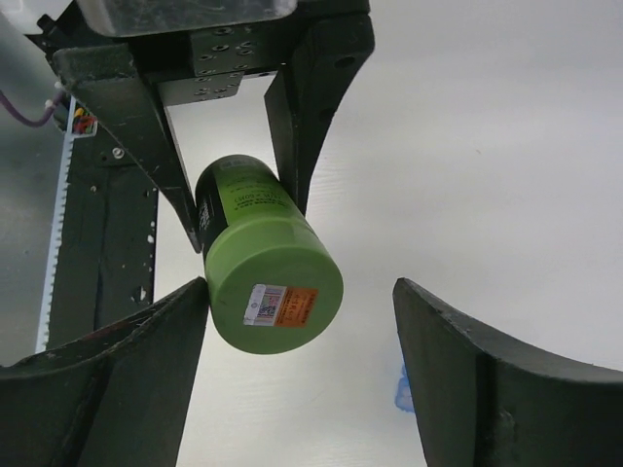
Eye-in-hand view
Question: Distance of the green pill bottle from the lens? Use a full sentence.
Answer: Along the camera's viewing axis, the green pill bottle is 13.6 centimetres out.

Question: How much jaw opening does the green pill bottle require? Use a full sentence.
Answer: The real width of the green pill bottle is roughly 4.4 centimetres.

